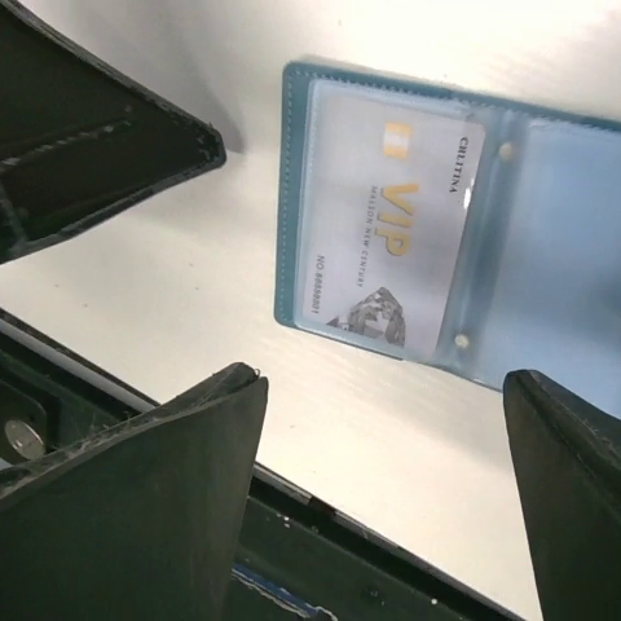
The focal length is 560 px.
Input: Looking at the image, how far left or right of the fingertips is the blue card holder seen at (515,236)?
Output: right 4.3 centimetres
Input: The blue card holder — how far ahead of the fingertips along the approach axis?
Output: 5.3 centimetres
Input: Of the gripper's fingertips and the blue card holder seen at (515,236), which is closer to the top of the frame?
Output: the blue card holder seen at (515,236)
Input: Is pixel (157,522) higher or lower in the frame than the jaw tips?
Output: lower
